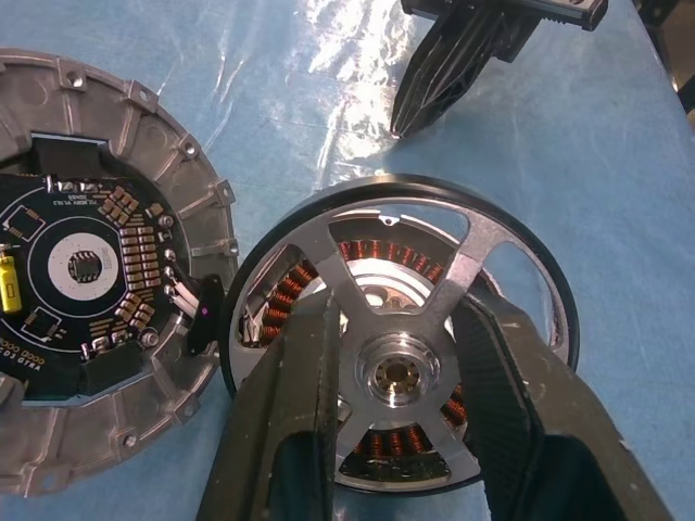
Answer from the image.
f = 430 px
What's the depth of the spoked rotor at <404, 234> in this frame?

about 4.4 inches

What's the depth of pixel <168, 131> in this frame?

about 4.5 inches

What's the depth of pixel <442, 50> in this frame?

about 8.4 inches

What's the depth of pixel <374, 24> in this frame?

about 11.0 inches

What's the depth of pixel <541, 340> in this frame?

about 2.8 inches

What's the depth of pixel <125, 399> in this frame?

about 4.3 inches

